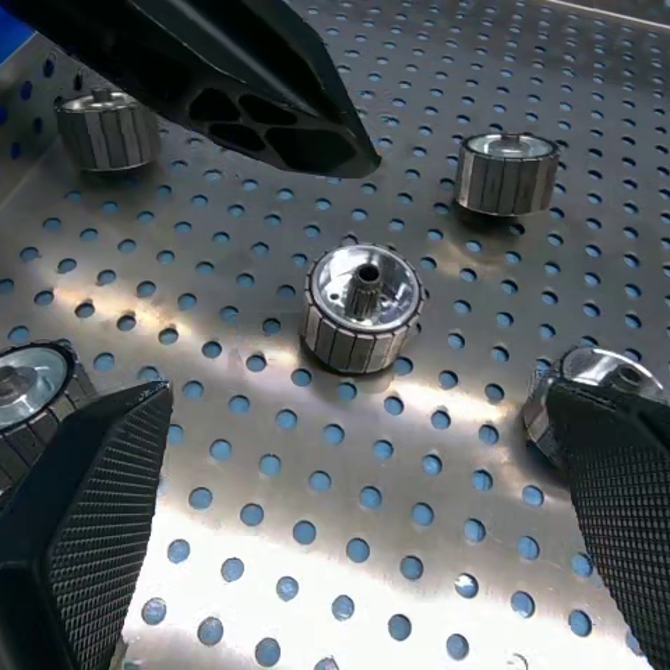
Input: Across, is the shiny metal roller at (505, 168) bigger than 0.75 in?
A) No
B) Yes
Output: B)
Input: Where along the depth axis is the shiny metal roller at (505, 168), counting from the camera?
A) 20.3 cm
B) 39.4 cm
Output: A)
